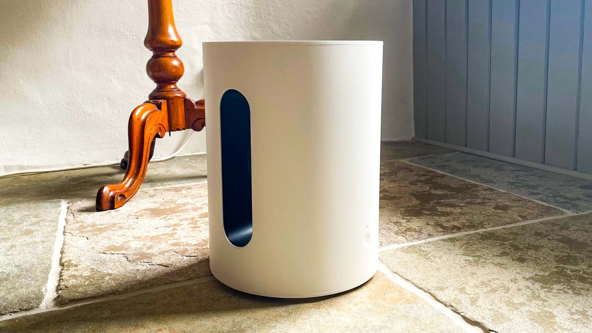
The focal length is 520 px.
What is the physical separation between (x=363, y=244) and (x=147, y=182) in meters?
0.99

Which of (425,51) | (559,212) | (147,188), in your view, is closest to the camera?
(559,212)

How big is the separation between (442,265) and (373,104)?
1.09 feet

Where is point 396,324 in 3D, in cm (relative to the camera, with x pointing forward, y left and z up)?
(74, -14, -22)

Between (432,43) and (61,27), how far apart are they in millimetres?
1453

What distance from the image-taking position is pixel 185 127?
1.61 metres

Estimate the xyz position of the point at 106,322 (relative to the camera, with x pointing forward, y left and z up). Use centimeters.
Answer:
(76, 28, -23)

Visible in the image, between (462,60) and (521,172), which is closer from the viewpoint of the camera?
(521,172)

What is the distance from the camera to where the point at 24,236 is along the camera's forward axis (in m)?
1.15

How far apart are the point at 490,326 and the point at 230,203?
0.48m

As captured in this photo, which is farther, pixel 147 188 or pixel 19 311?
pixel 147 188

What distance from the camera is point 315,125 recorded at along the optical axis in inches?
30.6

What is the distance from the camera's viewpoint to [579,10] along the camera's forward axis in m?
1.56

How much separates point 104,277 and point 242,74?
446mm

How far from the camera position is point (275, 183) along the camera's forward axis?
0.79 meters

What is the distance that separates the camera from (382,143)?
2293 mm

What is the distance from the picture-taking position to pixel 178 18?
6.53 feet

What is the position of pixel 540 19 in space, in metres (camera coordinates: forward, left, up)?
(1.69, -0.79, 0.47)

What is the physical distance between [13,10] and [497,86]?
171cm

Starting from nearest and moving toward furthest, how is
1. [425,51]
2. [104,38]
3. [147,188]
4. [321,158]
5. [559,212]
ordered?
[321,158] < [559,212] < [147,188] < [104,38] < [425,51]

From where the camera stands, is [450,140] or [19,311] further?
[450,140]

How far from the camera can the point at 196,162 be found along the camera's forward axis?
6.43 ft

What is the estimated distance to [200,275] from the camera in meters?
0.93
